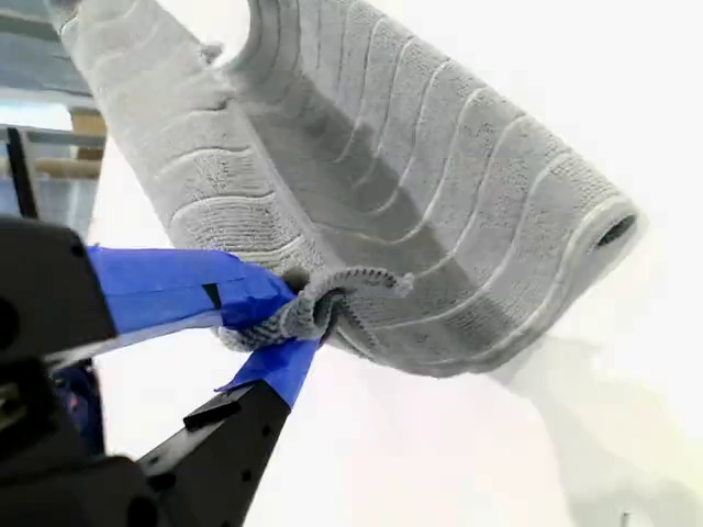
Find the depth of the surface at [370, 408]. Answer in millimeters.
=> About 283 millimeters
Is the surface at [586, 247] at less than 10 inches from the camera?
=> Yes
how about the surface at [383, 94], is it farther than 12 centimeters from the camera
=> Yes
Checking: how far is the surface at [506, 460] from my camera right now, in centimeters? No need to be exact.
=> About 22 centimeters
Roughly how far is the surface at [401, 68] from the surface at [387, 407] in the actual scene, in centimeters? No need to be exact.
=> About 18 centimeters
